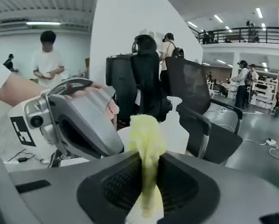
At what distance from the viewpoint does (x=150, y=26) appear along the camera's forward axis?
7.054 ft

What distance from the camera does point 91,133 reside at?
0.11 m

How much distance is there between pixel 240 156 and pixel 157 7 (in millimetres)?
3473

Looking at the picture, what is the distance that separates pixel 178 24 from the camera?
8.328 feet

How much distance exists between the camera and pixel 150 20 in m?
2.11

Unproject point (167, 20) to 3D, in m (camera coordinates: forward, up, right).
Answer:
(2.326, 2.449, 0.697)

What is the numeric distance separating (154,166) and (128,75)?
138.2cm

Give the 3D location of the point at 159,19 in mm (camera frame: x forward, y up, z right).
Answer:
(2217, 2332, 467)

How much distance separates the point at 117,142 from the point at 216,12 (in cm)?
678.9

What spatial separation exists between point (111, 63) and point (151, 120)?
170.3 cm

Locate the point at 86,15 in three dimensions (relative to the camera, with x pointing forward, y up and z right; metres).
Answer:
(2.576, 2.914, -1.759)

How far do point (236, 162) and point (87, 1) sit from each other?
4.28 m

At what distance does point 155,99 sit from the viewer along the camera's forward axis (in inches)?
39.44

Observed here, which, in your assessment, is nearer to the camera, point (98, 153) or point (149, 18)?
point (98, 153)

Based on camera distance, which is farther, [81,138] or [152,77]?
[152,77]

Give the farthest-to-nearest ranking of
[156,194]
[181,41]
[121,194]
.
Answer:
[181,41] > [156,194] > [121,194]

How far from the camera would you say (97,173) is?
2.48 inches

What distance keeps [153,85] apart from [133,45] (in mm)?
416

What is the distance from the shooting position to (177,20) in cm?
248.4

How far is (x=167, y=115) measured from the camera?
0.30m

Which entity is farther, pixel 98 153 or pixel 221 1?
pixel 221 1

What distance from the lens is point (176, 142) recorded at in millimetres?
275

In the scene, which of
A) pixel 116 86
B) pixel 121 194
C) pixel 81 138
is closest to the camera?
pixel 121 194
